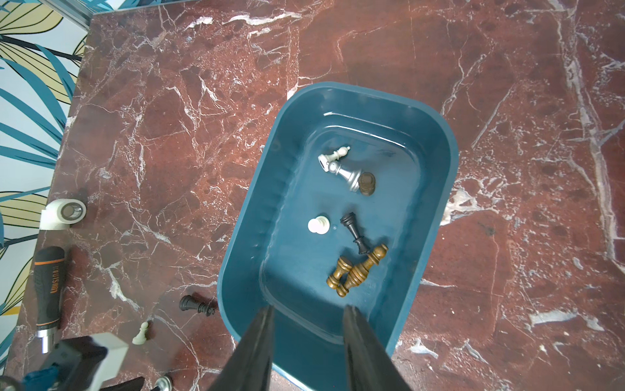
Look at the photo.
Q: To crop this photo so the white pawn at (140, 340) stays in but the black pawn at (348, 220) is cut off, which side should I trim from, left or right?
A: right
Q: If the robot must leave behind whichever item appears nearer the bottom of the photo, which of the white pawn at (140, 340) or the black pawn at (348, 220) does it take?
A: the black pawn
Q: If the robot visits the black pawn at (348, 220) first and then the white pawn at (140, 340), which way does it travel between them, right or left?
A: left
